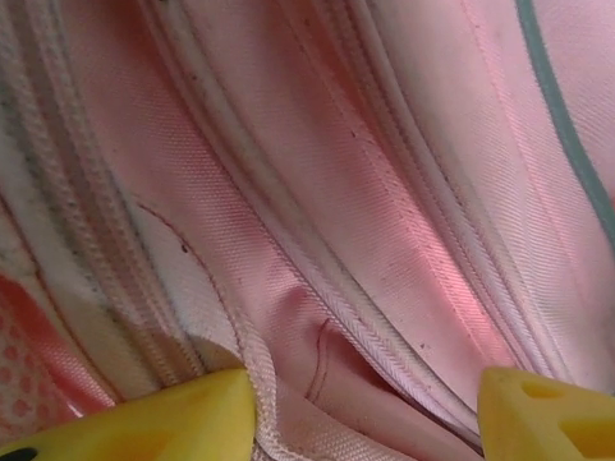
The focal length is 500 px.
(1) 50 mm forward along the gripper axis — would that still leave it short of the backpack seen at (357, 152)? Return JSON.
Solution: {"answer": false}
